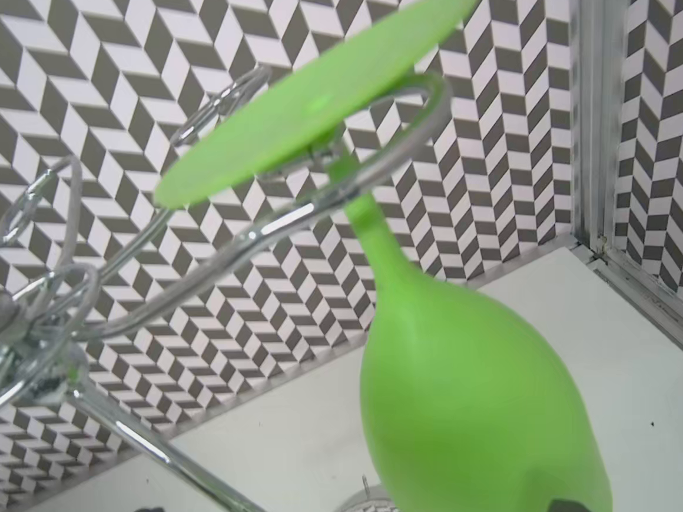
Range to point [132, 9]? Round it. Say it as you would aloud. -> twenty-nine centimetres
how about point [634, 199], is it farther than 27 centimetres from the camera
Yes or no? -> yes
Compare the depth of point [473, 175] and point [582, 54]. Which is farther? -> point [473, 175]
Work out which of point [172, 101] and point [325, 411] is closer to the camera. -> point [172, 101]
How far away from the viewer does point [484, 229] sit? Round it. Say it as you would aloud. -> forty-nine centimetres
